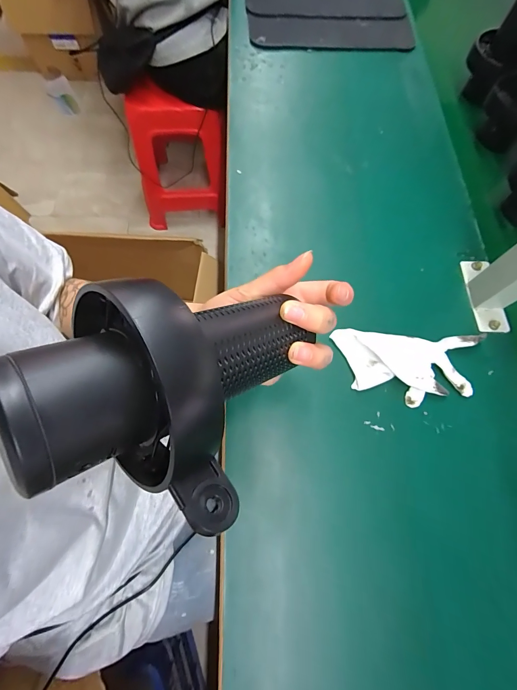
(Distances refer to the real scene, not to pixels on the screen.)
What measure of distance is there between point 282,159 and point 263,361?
414 mm

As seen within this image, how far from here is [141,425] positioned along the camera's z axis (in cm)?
14.5

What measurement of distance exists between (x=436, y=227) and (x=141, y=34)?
2.931ft

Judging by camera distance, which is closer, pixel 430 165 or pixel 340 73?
pixel 430 165

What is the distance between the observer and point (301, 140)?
493 mm

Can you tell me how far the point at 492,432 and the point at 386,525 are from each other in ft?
0.532

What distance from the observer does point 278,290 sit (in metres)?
0.226

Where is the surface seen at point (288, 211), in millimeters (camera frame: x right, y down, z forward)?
(42, -186, 443)

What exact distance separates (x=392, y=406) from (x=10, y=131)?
6.419 ft

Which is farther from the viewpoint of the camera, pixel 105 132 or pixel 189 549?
pixel 105 132

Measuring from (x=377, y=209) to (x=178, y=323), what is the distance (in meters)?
0.412

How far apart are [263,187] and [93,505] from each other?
0.439 meters

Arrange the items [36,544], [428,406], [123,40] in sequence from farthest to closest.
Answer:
[123,40] → [428,406] → [36,544]

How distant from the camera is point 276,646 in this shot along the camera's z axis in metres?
0.280

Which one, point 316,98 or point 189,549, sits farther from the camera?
point 316,98

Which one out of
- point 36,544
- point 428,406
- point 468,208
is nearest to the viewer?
point 36,544

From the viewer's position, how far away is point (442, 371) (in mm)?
358

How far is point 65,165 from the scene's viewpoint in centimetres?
141.9

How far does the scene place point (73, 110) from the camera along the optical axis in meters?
1.499

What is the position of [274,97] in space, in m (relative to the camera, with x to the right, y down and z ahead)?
(0.026, -0.407, 0.523)

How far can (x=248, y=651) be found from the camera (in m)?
0.279

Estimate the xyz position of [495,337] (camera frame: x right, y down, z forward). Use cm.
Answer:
(28.2, -0.8, 37.8)

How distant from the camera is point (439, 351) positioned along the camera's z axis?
0.360 meters
